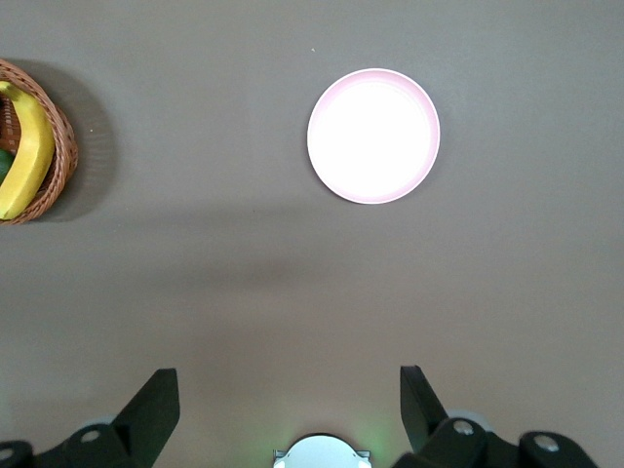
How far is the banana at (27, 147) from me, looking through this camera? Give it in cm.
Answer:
55.4 cm.
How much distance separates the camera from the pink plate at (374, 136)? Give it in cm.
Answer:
57.5 cm.
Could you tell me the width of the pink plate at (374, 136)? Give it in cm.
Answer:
19.9 cm.
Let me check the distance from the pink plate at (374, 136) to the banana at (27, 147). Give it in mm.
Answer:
518 mm.
